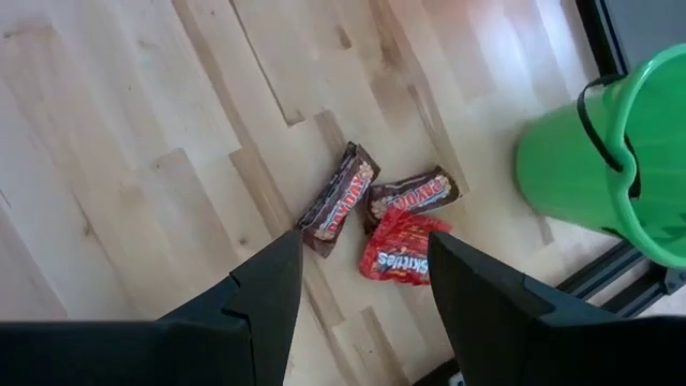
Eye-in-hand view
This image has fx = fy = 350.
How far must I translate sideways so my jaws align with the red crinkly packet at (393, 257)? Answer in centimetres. 3.8cm right
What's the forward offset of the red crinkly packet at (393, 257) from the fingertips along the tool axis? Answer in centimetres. 18.7cm
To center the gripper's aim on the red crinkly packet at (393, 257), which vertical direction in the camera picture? Down
